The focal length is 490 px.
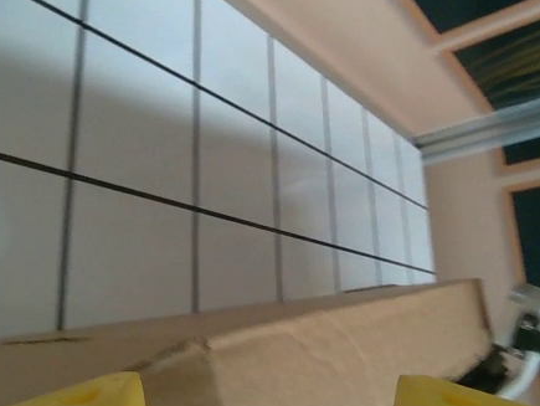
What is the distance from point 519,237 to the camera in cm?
74.6

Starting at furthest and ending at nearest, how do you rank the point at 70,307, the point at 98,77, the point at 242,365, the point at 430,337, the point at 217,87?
the point at 217,87
the point at 98,77
the point at 70,307
the point at 430,337
the point at 242,365

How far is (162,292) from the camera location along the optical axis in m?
0.316

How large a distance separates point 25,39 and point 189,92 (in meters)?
0.127

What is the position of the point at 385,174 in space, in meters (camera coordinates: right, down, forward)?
(0.153, -0.038, 0.657)

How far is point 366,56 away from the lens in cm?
60.3

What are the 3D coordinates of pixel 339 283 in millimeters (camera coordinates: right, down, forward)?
(71, 83, 503)

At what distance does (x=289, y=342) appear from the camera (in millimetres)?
146

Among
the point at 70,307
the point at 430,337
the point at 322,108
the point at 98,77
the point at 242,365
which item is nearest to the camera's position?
the point at 242,365

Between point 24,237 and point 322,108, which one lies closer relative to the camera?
point 24,237

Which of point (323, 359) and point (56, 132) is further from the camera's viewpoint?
point (56, 132)

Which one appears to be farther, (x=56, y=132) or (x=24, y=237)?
(x=56, y=132)

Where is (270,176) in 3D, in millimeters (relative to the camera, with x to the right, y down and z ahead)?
(0, -23, 441)

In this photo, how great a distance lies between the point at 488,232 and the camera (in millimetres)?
773

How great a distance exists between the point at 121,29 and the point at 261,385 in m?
0.280

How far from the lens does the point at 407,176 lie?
72.7 cm

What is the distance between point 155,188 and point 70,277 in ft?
0.288

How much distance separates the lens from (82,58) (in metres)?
0.303

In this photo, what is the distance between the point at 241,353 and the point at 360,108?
545 millimetres

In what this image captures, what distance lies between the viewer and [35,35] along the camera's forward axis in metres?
0.280

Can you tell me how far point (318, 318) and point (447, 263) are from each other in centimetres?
68.4

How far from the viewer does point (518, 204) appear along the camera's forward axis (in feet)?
2.486

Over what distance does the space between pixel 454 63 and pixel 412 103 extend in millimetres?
103
